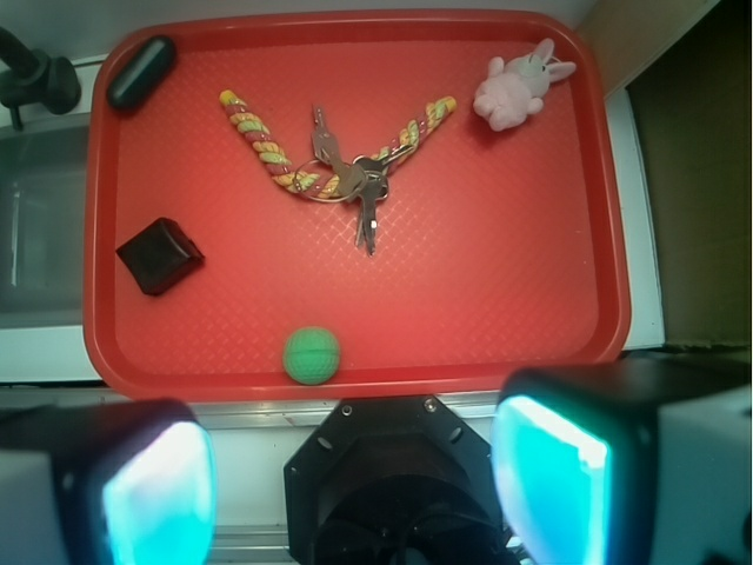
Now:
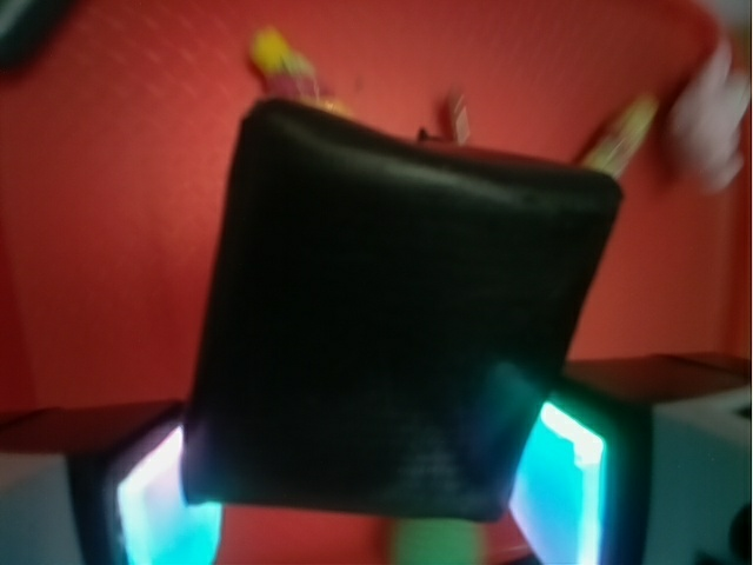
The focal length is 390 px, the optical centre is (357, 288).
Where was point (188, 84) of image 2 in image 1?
[198, 117]
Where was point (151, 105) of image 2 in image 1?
[182, 127]
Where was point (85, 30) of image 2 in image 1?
[158, 97]
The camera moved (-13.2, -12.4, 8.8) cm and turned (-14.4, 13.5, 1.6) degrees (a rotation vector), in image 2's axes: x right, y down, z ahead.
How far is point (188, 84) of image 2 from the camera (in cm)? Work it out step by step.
Same point in image 1: (198, 117)
Lens distortion: too large to triangulate
Depth ≈ 13.1 cm
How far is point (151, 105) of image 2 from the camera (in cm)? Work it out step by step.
Same point in image 1: (182, 127)
Lens distortion: too large to triangulate
Depth ≈ 13.0 cm
